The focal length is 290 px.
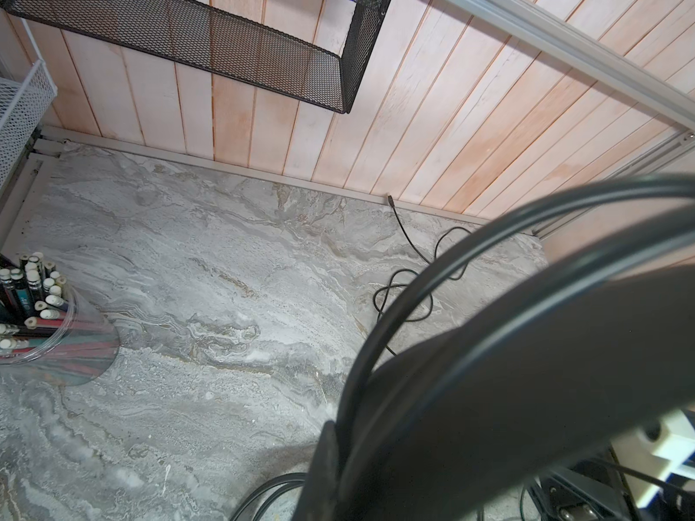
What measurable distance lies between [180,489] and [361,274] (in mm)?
404

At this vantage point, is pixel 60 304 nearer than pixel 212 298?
Yes

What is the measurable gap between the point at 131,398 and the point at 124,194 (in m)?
0.302

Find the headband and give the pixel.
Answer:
(524,370)

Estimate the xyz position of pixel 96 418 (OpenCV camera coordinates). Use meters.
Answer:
(-0.309, 0.182, 0.353)

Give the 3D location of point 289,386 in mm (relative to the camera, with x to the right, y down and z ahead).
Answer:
(-89, 182, 447)

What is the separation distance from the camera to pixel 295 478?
0.377 m

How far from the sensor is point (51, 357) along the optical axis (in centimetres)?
28.1

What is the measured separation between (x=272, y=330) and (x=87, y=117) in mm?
462

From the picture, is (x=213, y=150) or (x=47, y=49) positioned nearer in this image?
(x=47, y=49)

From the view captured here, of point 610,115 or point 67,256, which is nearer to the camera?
point 67,256

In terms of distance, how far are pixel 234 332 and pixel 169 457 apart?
0.163m

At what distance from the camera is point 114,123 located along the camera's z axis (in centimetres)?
51.2

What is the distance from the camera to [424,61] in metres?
0.479

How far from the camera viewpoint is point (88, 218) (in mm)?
448

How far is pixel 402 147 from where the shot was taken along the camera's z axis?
2.017 feet

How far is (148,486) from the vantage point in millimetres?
343

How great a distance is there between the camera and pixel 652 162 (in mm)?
662
